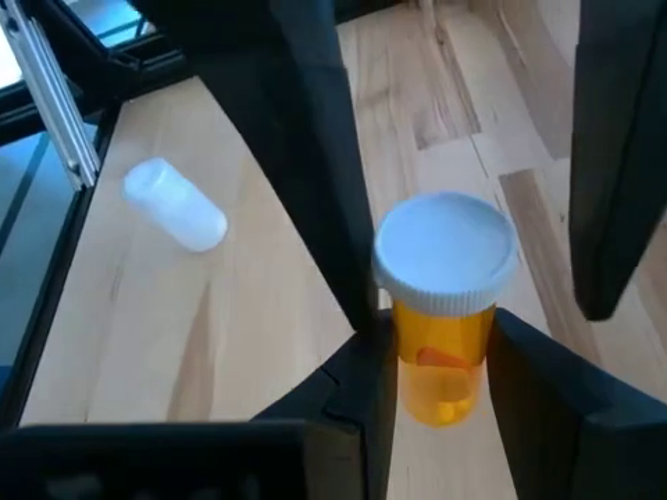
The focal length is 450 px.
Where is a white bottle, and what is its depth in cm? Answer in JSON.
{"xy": [166, 196], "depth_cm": 26.1}
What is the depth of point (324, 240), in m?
0.07
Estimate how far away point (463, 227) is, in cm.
8.2
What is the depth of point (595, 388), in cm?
6.7
